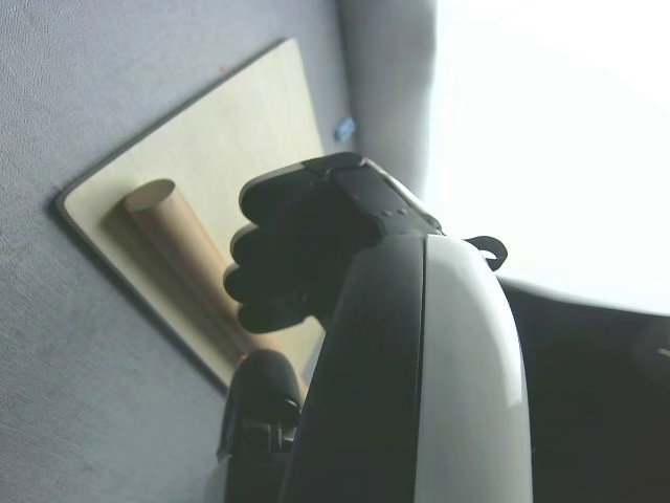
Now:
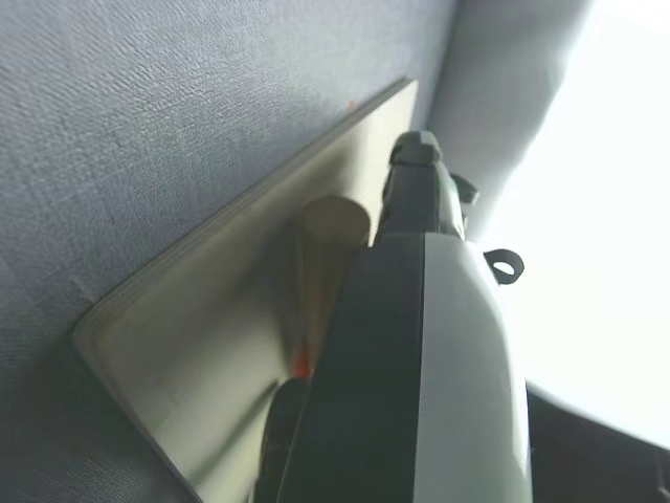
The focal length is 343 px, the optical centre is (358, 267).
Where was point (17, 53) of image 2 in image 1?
out of view
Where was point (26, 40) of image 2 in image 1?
out of view
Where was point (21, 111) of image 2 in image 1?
out of view
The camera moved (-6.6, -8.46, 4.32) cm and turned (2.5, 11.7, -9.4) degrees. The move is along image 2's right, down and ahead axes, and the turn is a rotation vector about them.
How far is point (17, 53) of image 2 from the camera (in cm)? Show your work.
In image 1: out of view, so can't triangulate
Depth by eye ≈ 4.7 cm
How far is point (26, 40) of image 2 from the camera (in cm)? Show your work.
In image 1: out of view, so can't triangulate
Depth by eye ≈ 4.7 cm
